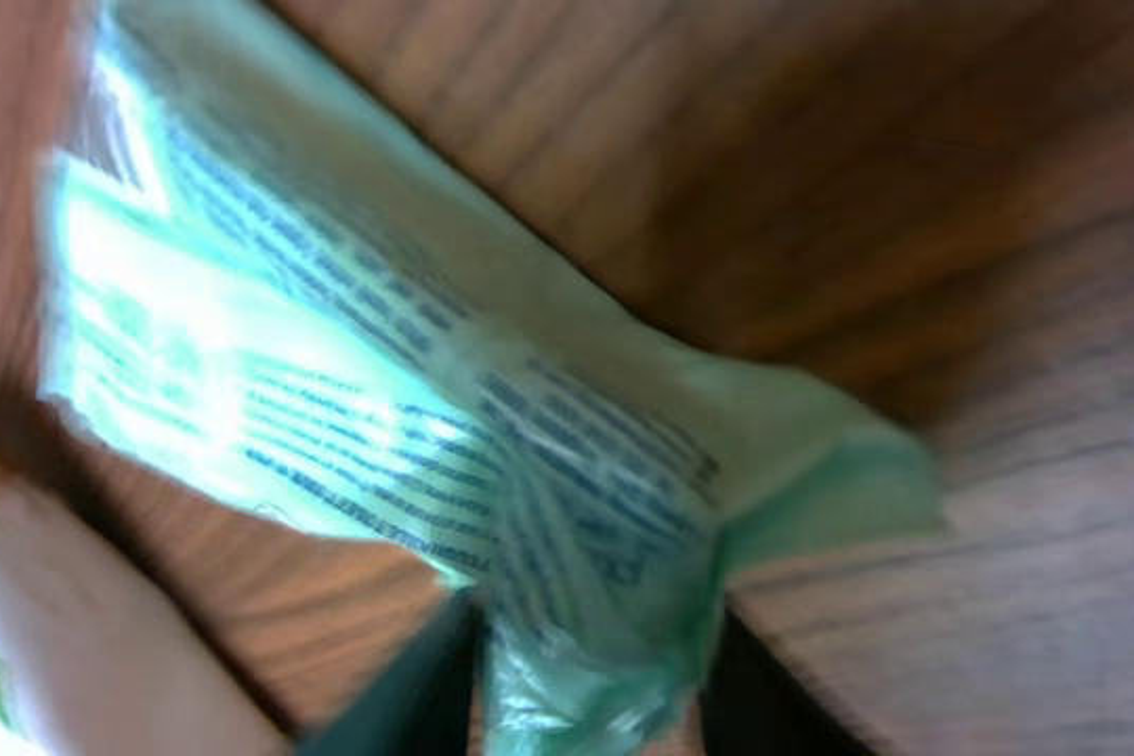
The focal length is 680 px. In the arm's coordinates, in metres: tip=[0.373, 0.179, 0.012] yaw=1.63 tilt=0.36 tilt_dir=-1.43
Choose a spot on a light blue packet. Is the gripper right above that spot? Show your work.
Light blue packet: at (330, 345)
Spot straight below the gripper: (582, 624)
Offset right in the picture ≈ -0.037 m
Offset up in the picture ≈ 0.036 m
Picture right, in the arm's axes = (cos(yaw), sin(yaw)) = (cos(1.63), sin(1.63)) = (-0.059, 0.998)
Picture up, in the arm's axes = (-sin(yaw), cos(yaw)) = (-0.998, -0.059)
Move = offset right × picture right + offset up × picture up = -0.037 × (-0.059, 0.998) + 0.036 × (-0.998, -0.059) = (-0.034, -0.039) m
New position = tip + move = (0.373, 0.179) + (-0.034, -0.039) = (0.339, 0.140) m
Length of the move = √((-0.034)² + (-0.039)²) = 0.052 m
Lined up (within 0.02 m)? 0.052 ≥ 0.02, so no
